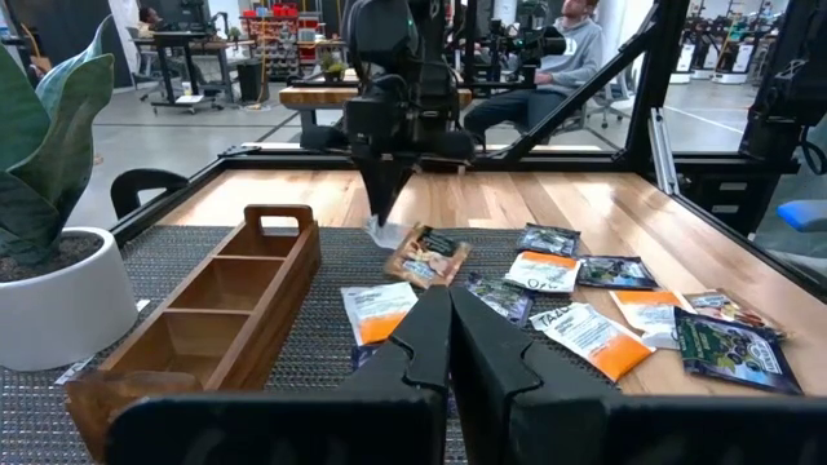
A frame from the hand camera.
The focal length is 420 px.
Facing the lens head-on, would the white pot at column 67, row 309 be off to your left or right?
right
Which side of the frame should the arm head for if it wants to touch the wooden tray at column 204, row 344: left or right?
left
